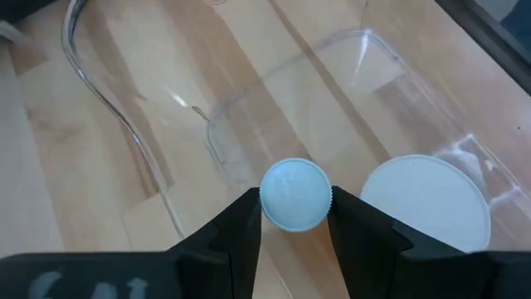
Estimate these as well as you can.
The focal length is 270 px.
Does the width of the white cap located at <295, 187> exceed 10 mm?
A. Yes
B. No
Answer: A.
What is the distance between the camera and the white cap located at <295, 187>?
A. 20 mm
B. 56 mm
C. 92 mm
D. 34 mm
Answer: C.
